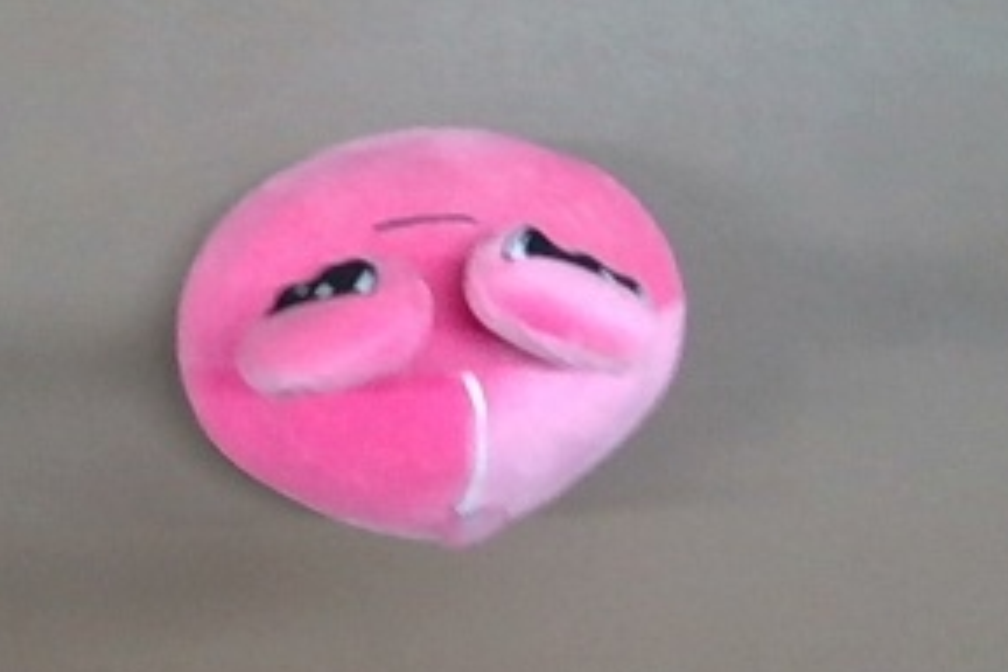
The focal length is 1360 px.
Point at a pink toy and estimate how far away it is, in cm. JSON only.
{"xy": [428, 320], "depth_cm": 40.6}
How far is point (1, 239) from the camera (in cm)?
59.3
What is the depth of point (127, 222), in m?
0.587
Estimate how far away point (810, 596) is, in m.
0.604
